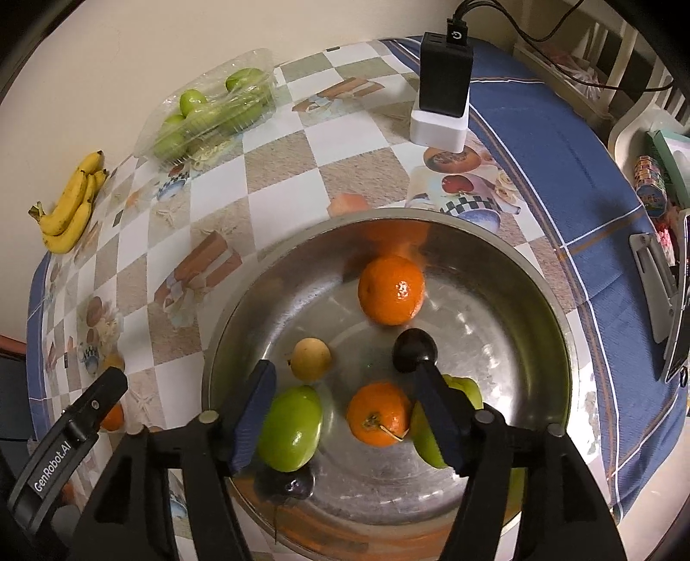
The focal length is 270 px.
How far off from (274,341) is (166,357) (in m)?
0.115

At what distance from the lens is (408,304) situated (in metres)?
0.141

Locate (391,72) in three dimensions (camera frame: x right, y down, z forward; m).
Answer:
(0.059, -0.274, 0.233)

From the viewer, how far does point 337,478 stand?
149 millimetres

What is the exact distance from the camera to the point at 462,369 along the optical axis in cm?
15.4

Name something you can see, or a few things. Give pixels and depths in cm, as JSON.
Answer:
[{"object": "white block", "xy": [438, 131], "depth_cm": 17.7}, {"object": "steel bowl", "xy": [496, 293], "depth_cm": 15.1}, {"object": "small yellow fruit", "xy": [311, 359], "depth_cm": 15.3}, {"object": "dark plum", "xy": [415, 349], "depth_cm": 14.2}, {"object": "orange", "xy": [379, 414], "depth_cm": 12.7}]

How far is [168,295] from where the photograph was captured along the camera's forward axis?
0.207 m

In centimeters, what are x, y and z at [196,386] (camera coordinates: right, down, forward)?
(-11.9, 7.3, 18.3)

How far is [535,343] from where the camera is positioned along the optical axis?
0.443 ft

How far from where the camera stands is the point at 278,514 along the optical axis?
127 millimetres

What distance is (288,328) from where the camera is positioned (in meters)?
0.177

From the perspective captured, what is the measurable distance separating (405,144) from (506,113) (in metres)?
0.140

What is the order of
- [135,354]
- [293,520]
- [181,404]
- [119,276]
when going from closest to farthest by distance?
[293,520] → [181,404] → [135,354] → [119,276]

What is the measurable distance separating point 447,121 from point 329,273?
6.26 inches

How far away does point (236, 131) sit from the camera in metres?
0.241

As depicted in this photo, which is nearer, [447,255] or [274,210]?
[447,255]

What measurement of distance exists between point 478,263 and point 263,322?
0.473 ft

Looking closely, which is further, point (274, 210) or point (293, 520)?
point (274, 210)
